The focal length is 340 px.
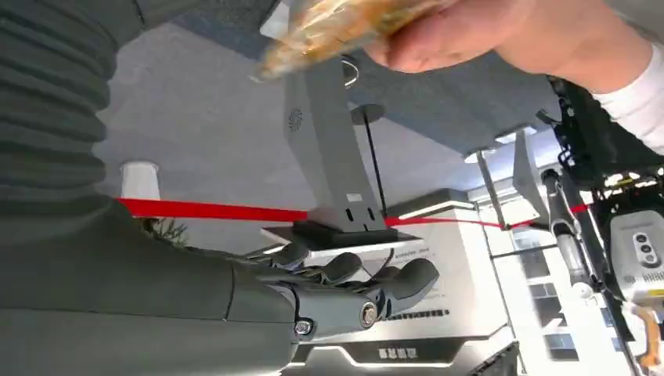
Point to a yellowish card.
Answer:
[344,27]

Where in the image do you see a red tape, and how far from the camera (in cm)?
(211, 209), 109.9 cm

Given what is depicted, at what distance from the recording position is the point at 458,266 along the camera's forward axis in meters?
4.960

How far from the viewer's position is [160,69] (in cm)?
165.3

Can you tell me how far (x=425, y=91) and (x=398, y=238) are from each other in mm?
1471

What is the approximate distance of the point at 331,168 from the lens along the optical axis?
1168 millimetres

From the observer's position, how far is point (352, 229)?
1095 mm

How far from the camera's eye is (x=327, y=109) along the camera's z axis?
127.0cm

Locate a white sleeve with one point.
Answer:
(629, 98)

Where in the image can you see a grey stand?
(325, 150)

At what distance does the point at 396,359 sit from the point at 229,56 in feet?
17.270

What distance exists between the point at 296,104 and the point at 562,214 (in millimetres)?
1355

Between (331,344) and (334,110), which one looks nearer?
(334,110)

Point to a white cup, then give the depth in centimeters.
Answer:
[139, 181], 257.3 centimeters

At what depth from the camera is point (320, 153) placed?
116.8 centimetres

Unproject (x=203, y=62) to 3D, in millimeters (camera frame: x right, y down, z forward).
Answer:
(-633, -628, 1653)

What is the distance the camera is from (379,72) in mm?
1991

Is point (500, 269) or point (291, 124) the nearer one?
point (291, 124)

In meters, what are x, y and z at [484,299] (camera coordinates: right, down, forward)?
(2.201, 1.585, 4.882)

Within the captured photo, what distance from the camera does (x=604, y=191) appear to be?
1528mm

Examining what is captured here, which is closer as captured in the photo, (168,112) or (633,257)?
(633,257)

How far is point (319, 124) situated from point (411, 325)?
4890mm
